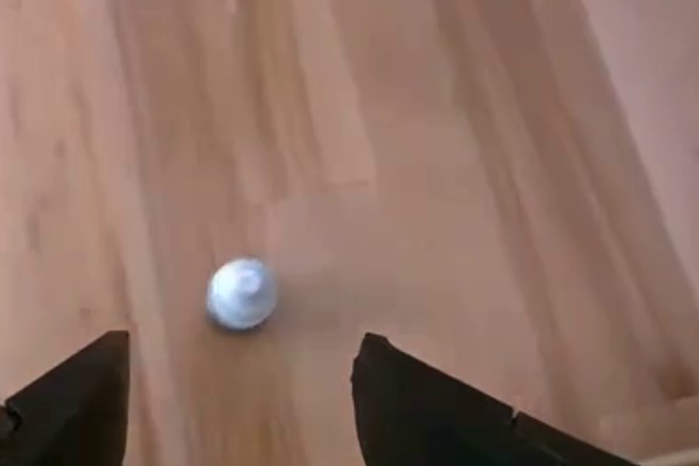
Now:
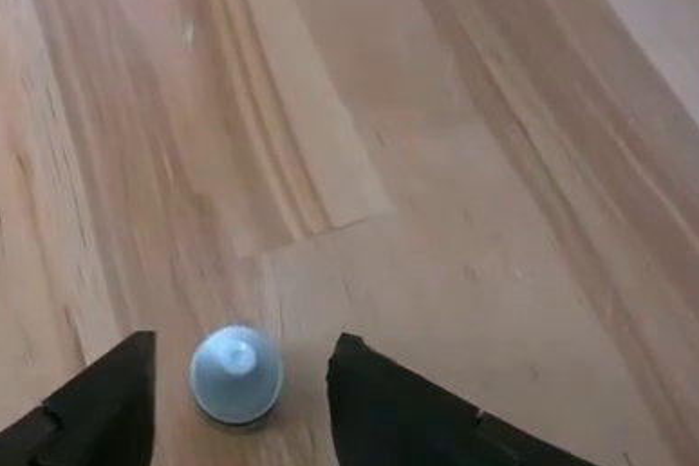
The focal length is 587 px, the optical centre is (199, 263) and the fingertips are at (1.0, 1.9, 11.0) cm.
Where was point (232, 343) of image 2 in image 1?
[241, 271]
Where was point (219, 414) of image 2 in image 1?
[225, 321]
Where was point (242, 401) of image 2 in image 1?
[245, 313]
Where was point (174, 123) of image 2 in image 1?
[210, 83]
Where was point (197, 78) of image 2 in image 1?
[233, 47]
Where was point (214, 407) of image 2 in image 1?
[222, 316]
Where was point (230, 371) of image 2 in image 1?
[238, 291]
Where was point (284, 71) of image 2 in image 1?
[307, 49]
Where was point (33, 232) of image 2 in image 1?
[88, 164]
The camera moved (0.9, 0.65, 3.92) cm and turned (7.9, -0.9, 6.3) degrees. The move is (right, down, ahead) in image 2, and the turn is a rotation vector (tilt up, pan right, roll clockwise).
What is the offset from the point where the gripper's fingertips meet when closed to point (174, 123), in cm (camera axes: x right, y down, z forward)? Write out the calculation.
Same point in image 1: (210, 83)
Lens distortion: small
Corrected for the turn = (210, 83) rotated by (-7.9, 0.9, -6.3) degrees = (204, 168)
Parallax in y = 168 - 123 = 45 px
Pixels from centre = 168 - 263 = -95 px
Depth = (focal length * move down - pixels from centre * move ahead) / parallax = (587 * 0.65 - (-95) * 3.92) / 45 = (381.55 - (-372.4)) / 45 = 753.95 / 45 = 16.8 cm
Right of the camera = (x - centre x) * depth / focal length = (174 - 199) * 16.8 / 587 = -0.7 cm
Down from the camera = (y - centre y) * depth / focal length = (123 - 263) * 16.8 / 587 = -4.0 cm
Offset = (right, down, depth) - fingertips = (-0.7, -4.0, 16.8) - (1.0, 1.9, 11.0) = (-1.7, -5.9, 5.8) cm
Between the fingers? no
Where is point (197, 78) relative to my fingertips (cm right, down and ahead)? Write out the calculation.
Same point in image 1: (233, 47)
Lens distortion: small
Corrected for the turn = (233, 47) rotated by (-7.9, 0.9, -6.3) degrees = (222, 132)
Parallax in y = 132 - 78 = 54 px
Pixels from centre = 132 - 263 = -131 px
Depth = (focal length * move down - pixels from centre * move ahead) / parallax = (587 * 0.65 - (-131) * 3.92) / 54 = (381.55 - (-513.52)) / 54 = 895.07 / 54 = 16.6 cm
Right of the camera = (x - centre x) * depth / focal length = (197 - 199) * 16.6 / 587 = -0.1 cm
Down from the camera = (y - centre y) * depth / focal length = (78 - 263) * 16.6 / 587 = -5.2 cm
Offset = (right, down, depth) - fingertips = (-0.1, -5.2, 16.6) - (1.0, 1.9, 11.0) = (-1.1, -7.1, 5.6) cm
Between the fingers? no
